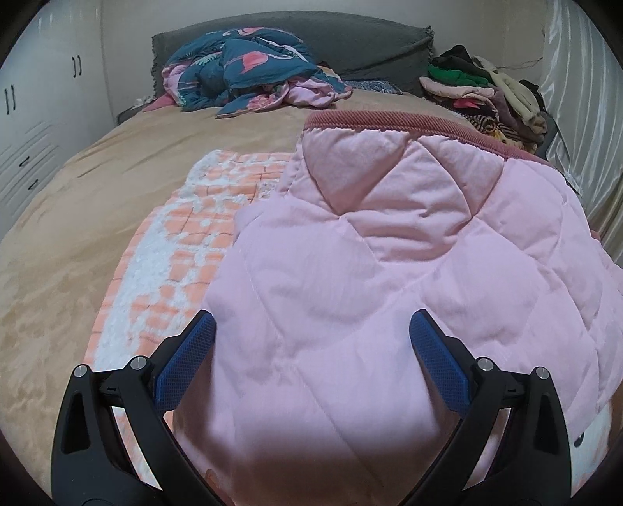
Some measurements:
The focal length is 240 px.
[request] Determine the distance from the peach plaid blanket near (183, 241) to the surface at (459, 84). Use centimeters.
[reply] 169.2
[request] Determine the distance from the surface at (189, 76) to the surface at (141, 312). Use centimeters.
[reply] 117.7
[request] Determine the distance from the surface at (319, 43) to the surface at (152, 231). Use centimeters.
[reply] 171.1
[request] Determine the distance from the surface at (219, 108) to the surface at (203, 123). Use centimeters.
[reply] 24.3
